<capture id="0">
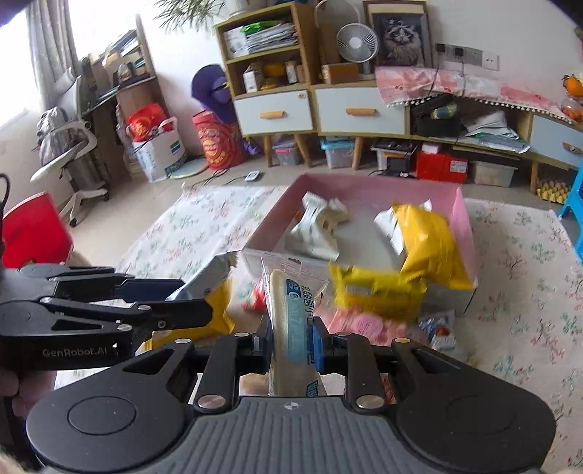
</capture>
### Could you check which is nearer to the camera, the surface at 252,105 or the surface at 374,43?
the surface at 374,43

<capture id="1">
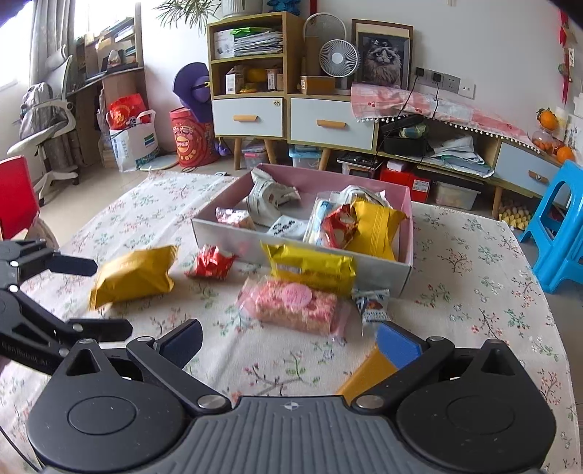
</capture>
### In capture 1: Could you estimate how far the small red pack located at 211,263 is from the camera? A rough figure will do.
11 inches

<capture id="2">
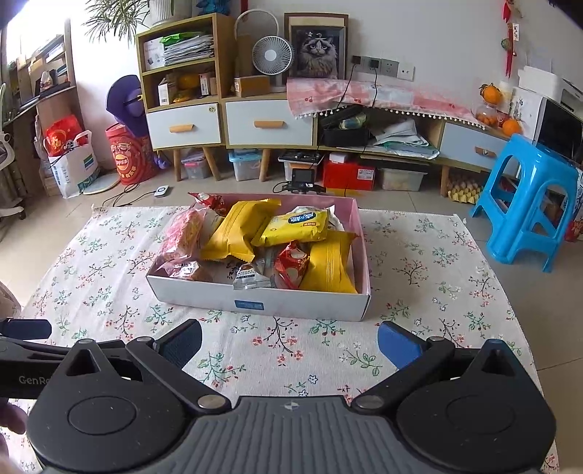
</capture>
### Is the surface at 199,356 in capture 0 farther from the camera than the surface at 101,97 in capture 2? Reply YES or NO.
NO

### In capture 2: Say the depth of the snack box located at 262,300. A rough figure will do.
11 inches

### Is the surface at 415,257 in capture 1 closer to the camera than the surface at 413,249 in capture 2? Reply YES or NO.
YES

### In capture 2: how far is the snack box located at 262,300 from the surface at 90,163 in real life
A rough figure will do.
67 inches

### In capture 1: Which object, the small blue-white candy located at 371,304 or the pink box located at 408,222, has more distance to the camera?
the pink box

